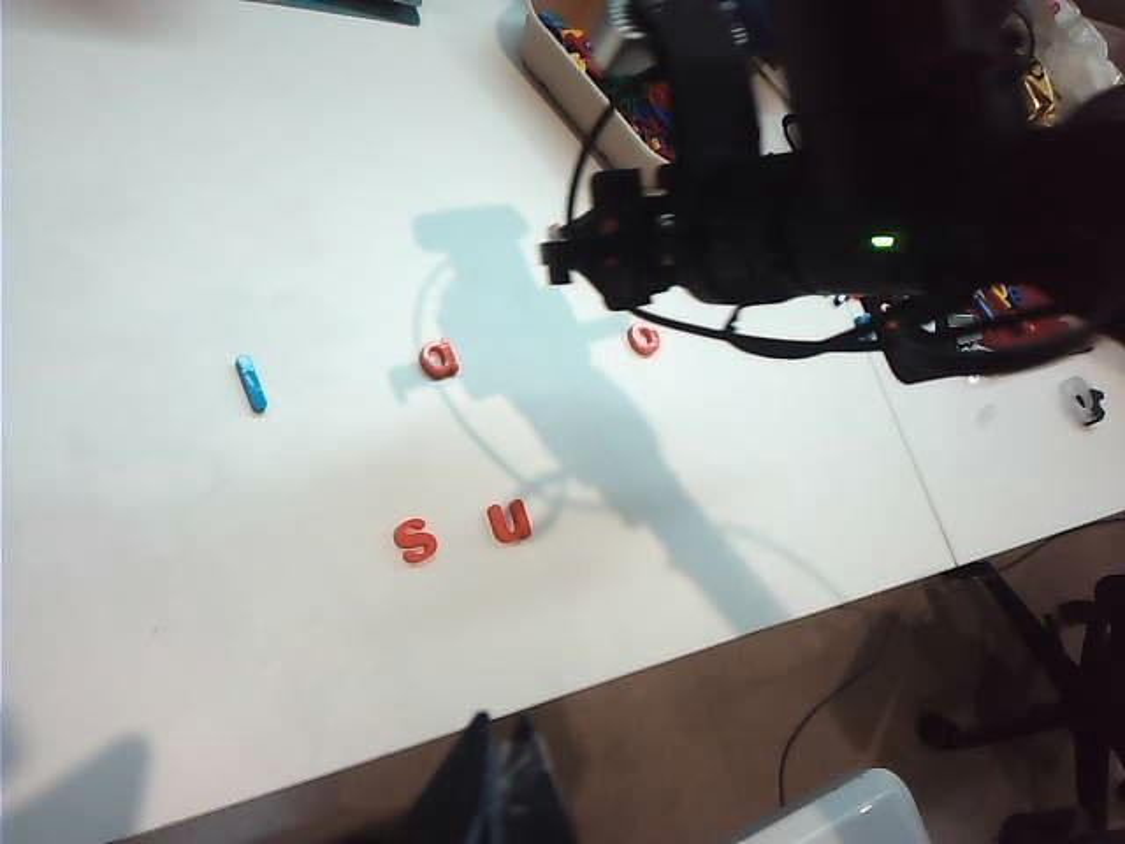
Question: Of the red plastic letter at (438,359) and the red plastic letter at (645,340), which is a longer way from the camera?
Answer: the red plastic letter at (645,340)

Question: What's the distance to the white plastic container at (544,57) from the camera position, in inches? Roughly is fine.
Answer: approximately 24 inches

